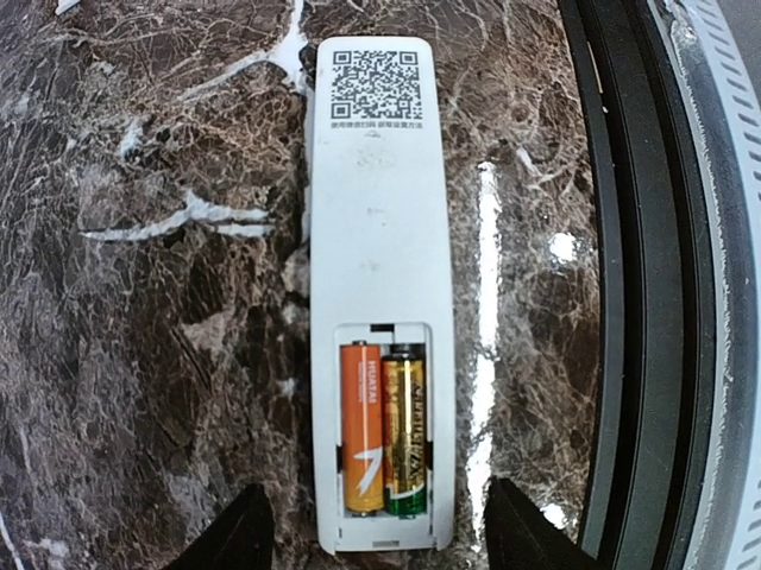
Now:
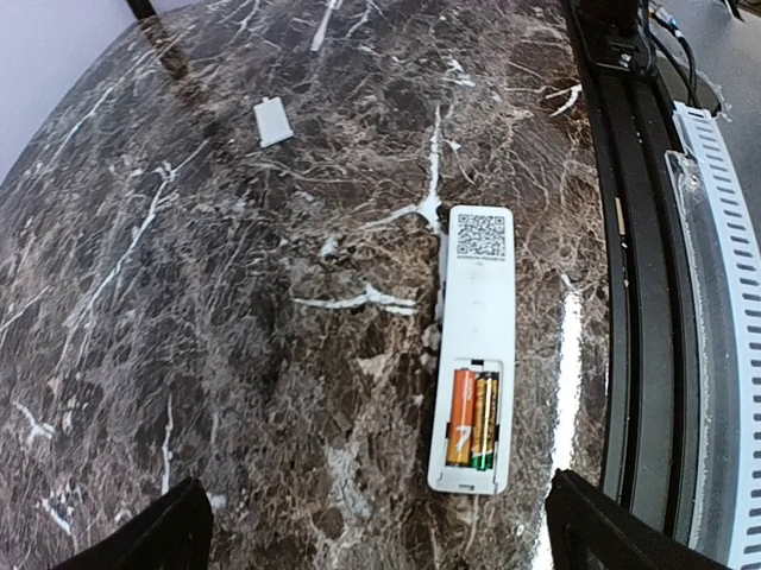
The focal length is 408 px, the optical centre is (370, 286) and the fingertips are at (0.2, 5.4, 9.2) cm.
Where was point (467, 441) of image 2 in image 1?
[378, 474]
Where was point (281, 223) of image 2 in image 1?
[69, 116]
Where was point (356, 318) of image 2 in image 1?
[172, 254]
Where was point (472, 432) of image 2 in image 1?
[385, 458]
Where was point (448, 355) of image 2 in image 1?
[327, 319]
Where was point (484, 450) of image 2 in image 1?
[409, 488]
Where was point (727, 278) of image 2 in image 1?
[740, 171]
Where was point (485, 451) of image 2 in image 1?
[411, 489]
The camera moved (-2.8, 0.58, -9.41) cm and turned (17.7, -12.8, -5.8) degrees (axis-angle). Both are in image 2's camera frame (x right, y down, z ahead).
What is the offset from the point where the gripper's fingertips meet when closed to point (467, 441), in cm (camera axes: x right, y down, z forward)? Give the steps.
In image 1: (378, 474)
Lens distortion: small
Without the rotation = (378, 474) rotated by (-17.7, 12.8, 5.8) degrees = (453, 673)
Disparity in y = 673 − 441 = 232 px
Pixels from centre = 673 − 286 = 387 px
Depth = (focal length × move down − pixels from centre × move ahead) ÷ disparity = (408 × 0.58 − 387 × (-9.41)) ÷ 232 = (236.64 − (-3641.67)) ÷ 232 = 3878.31 ÷ 232 = 16.7 cm
Right of the camera ≈ 4.3 cm
Down from the camera ≈ 6.8 cm
From the fingertips = (right, down, depth) − fingertips = (4.3, 6.8, 16.7) − (0.2, 5.4, 9.2) = (4.1, 1.4, 7.5) cm
Is that point where the fingertips would close? no
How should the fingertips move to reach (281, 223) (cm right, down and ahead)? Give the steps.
In image 1: (69, 116)
Lens distortion: too large to triangulate
Estimated depth ≈ 26.2 cm
Right of the camera ≈ -5.9 cm
Down from the camera ≈ -4.1 cm
From the fingertips = (right, down, depth) − fingertips = (-5.9, -4.1, 26.2) − (0.2, 5.4, 9.2) = (-6.1, -9.5, 17.0) cm
Is that point where the fingertips would close? no
